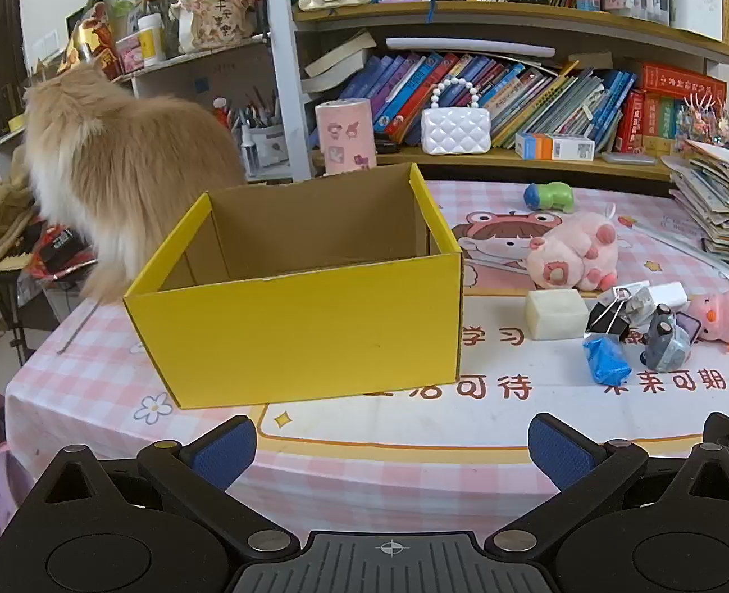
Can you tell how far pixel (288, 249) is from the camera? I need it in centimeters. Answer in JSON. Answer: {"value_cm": 50.5}
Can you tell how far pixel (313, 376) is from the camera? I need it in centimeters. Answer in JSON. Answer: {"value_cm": 32.3}
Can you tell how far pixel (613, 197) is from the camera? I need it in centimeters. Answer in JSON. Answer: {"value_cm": 64.1}
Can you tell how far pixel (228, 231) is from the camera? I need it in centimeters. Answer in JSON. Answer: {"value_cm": 47.9}
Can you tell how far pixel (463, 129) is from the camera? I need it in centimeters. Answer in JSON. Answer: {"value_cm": 71.0}
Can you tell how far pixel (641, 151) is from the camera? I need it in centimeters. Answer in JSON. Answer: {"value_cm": 70.9}
